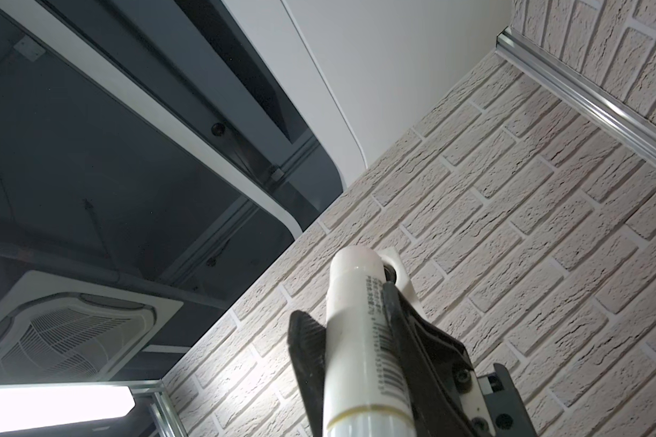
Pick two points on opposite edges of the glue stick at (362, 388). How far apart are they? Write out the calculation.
Physical size: about 2.2 cm
Edge pixels: (325, 389), (407, 387)
Size in the image = sqrt((407 - 325)^2 + (389 - 387)^2) = 82 px
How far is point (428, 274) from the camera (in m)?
0.700
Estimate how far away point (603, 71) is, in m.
0.644
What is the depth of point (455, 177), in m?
0.736
